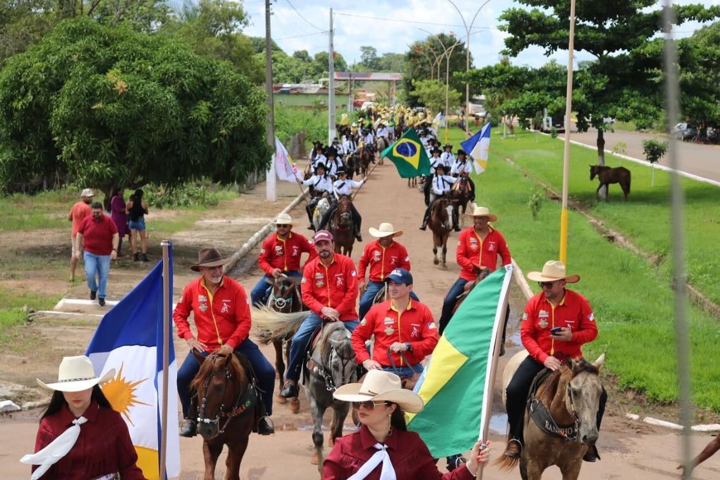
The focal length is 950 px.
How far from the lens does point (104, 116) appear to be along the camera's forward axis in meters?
20.4

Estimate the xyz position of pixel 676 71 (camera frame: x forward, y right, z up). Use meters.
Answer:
(3.84, 1.28, 0.68)

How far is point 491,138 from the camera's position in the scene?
75.1 meters

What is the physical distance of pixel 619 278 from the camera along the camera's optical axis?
20359mm

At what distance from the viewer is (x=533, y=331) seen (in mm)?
8836

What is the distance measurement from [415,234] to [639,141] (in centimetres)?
4245

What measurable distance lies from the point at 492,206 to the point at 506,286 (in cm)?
2725

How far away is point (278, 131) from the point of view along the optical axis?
53938mm

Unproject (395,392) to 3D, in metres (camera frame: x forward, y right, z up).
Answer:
(5.25, 0.20, -0.85)

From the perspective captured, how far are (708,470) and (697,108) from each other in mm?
23657

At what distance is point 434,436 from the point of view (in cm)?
672

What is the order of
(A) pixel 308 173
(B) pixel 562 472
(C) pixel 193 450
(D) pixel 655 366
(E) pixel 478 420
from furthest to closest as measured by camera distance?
(A) pixel 308 173 → (D) pixel 655 366 → (C) pixel 193 450 → (B) pixel 562 472 → (E) pixel 478 420

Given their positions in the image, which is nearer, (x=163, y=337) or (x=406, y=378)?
(x=163, y=337)

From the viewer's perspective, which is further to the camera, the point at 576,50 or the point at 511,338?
the point at 576,50

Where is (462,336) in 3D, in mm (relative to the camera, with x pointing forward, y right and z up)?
(6992, 752, -712)

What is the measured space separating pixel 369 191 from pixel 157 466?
33794 mm

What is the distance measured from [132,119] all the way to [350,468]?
1676cm

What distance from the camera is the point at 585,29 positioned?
33.7 metres

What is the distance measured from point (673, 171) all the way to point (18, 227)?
24742 millimetres

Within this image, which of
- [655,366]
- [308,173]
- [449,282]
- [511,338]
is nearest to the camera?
[655,366]

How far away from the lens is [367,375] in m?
5.46

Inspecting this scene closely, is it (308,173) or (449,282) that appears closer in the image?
(449,282)

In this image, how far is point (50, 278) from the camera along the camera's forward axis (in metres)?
19.5
